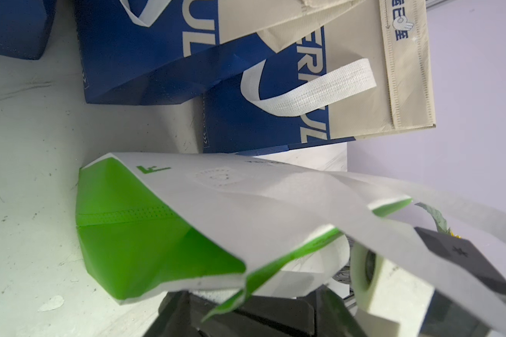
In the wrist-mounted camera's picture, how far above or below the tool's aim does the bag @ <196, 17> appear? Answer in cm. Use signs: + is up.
9.0
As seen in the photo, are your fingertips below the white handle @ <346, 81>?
yes
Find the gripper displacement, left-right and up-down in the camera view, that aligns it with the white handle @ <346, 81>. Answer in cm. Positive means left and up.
(-7.9, 4.3)
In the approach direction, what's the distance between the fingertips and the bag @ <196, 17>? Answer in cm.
13.1
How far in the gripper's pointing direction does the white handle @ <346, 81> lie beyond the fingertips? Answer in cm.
17.3
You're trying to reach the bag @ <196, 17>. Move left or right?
left
